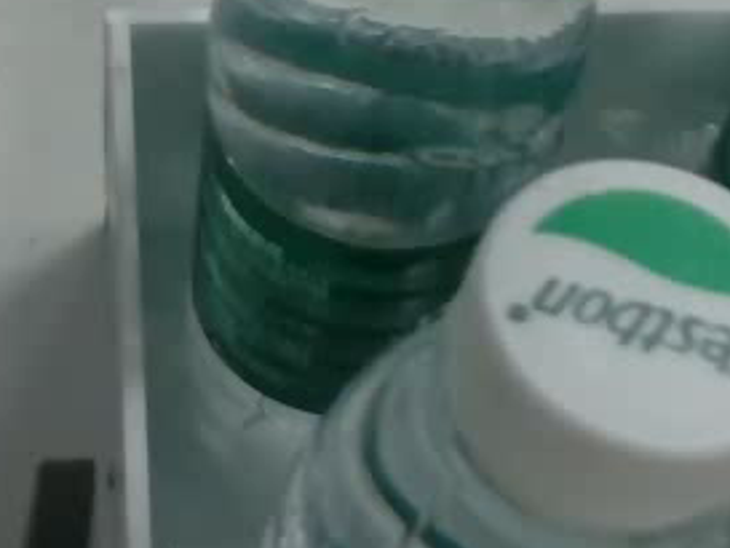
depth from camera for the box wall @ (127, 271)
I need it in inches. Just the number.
11
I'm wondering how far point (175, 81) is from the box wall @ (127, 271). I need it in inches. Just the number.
2
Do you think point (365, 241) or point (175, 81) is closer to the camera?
point (365, 241)
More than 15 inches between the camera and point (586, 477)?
no
